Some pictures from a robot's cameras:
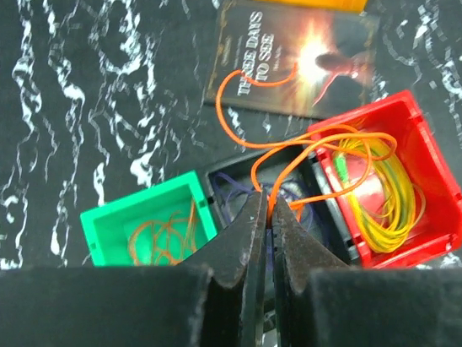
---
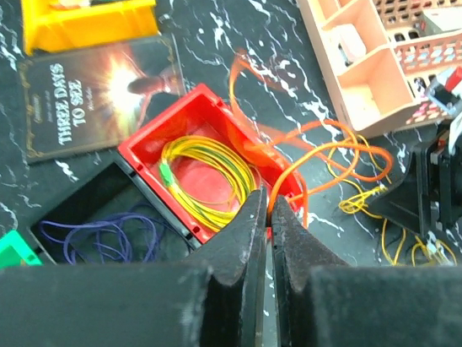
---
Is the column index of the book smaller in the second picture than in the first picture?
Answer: Yes
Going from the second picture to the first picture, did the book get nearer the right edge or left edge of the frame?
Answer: Right edge
